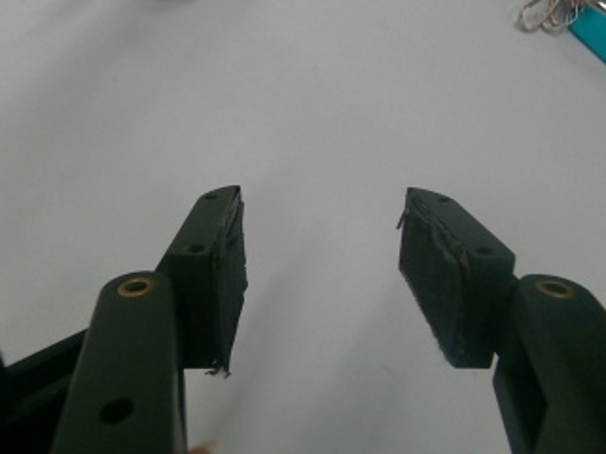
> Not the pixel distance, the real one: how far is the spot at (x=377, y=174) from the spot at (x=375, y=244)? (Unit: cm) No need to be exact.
about 3 centimetres
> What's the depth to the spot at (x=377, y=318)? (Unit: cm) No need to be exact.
about 17 centimetres
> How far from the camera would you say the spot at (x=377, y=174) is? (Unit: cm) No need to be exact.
about 19 centimetres
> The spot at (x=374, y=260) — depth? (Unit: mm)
about 173 millimetres
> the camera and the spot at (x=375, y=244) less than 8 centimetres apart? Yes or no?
no
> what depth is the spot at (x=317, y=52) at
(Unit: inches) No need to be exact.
about 8 inches
